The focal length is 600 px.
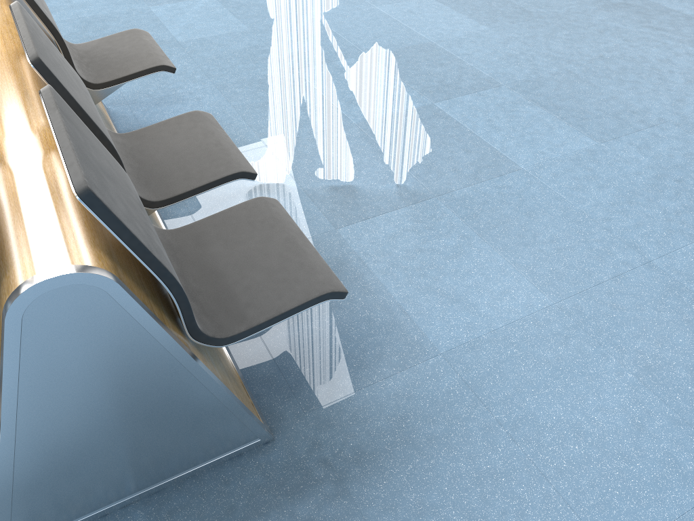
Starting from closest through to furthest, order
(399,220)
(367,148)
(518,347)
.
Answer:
1. (518,347)
2. (399,220)
3. (367,148)

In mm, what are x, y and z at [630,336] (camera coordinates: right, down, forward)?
(957, 255, 2029)

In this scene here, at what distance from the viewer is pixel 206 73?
3546 mm

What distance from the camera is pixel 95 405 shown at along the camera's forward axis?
131cm

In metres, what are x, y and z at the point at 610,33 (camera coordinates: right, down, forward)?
(1.80, -1.54, 4.09)

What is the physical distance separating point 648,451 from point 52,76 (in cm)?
192

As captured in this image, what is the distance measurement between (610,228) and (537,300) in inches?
23.1

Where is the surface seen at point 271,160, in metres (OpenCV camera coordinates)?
(-0.33, -0.43, 2.61)

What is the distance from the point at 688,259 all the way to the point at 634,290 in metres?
0.33

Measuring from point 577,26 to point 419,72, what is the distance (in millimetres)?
1413

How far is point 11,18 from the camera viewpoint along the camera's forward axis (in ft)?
6.81

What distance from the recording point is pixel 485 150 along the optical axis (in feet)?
9.58

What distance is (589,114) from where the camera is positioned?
10.5ft

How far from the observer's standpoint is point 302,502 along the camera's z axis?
1578mm

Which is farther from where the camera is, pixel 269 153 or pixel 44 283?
pixel 269 153

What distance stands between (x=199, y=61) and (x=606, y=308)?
9.07 feet

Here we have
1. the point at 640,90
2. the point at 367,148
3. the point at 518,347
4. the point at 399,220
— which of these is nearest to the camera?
the point at 518,347

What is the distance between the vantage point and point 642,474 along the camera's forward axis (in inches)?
64.9

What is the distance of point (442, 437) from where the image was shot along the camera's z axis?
1.73 meters

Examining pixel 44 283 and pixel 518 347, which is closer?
pixel 44 283

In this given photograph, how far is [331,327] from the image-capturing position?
2.04 m

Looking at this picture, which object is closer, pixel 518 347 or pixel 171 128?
pixel 518 347

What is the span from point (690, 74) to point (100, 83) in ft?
10.8
